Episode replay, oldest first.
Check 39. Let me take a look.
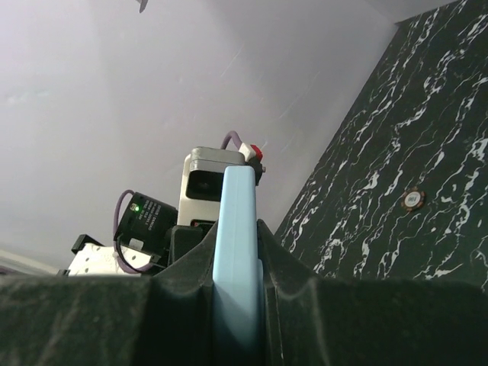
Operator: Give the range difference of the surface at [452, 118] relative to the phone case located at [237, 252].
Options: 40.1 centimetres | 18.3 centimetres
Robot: 40.1 centimetres
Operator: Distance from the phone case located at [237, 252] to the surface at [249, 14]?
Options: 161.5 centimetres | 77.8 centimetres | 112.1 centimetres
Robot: 77.8 centimetres
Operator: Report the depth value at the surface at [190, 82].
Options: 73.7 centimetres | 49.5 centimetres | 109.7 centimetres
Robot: 73.7 centimetres
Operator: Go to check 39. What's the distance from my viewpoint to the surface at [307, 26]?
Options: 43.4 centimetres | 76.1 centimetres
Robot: 76.1 centimetres
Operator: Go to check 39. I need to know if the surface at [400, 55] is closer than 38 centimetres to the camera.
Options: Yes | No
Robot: No
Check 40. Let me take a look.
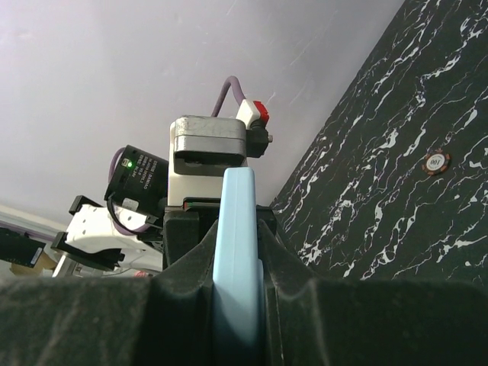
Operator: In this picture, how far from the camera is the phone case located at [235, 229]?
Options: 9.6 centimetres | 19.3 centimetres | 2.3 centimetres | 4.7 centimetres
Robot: 9.6 centimetres
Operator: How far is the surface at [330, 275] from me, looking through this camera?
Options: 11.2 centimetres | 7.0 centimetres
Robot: 11.2 centimetres
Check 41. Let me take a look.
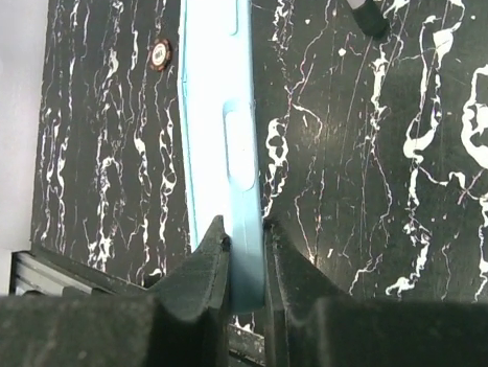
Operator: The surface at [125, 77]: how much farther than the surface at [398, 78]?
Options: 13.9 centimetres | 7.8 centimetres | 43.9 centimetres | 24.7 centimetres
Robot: 24.7 centimetres
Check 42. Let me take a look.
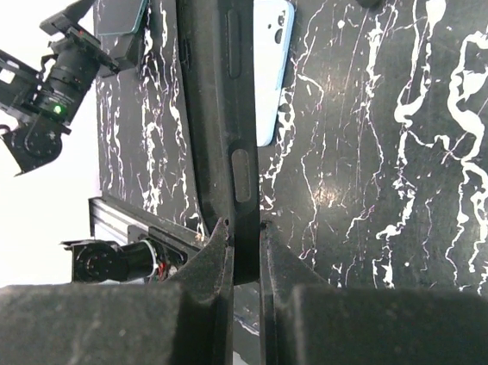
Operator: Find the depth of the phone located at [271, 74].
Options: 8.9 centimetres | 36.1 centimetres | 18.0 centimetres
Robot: 36.1 centimetres
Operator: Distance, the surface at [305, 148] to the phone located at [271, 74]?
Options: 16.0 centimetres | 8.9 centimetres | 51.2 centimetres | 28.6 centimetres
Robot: 8.9 centimetres
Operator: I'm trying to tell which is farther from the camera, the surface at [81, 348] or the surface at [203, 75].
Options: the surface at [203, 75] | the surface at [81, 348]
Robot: the surface at [203, 75]
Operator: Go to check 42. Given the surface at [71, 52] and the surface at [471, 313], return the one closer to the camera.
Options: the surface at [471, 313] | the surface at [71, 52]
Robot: the surface at [471, 313]
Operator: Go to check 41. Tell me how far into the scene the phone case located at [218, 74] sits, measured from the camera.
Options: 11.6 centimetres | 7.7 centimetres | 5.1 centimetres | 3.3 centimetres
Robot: 11.6 centimetres
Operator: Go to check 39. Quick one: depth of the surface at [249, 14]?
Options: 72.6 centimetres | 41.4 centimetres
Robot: 72.6 centimetres
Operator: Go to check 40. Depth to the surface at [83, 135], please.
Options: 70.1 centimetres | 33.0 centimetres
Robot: 70.1 centimetres
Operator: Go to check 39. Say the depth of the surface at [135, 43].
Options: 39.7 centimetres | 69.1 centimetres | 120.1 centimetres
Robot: 69.1 centimetres
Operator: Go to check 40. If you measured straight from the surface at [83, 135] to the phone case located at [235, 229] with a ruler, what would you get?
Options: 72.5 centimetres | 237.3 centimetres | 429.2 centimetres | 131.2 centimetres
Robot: 72.5 centimetres
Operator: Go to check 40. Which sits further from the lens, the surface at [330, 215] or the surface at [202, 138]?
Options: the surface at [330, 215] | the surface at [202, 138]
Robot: the surface at [330, 215]
